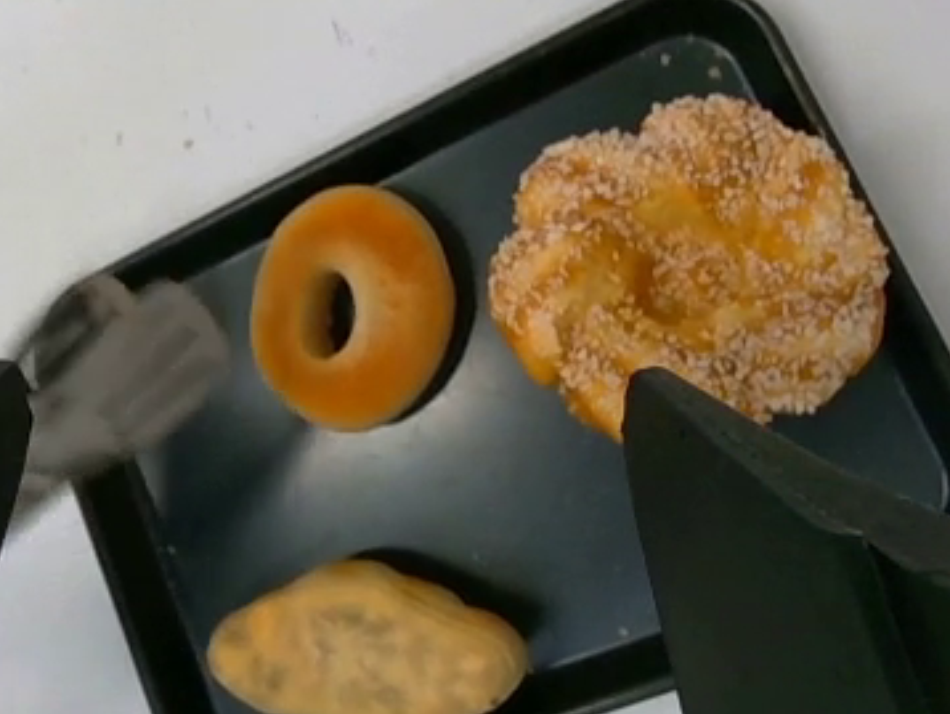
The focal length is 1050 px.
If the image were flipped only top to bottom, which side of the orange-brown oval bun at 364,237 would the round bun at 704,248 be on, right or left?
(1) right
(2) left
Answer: 1
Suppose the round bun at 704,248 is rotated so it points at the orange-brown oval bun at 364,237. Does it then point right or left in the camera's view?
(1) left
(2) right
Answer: 1
